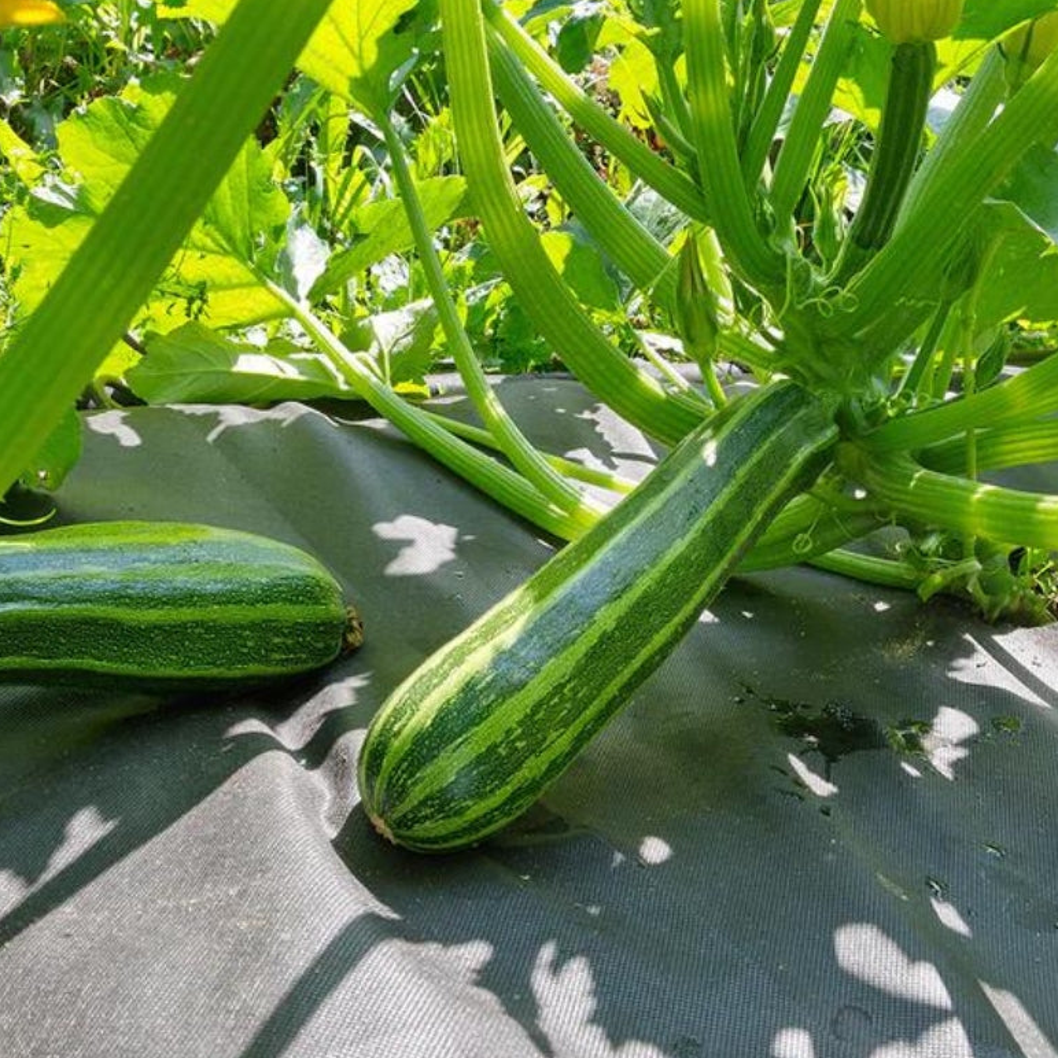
[request] The zucchini at pixel x=585, y=629 less wide than 3.2 cm?
A. Yes
B. No
[reply] B
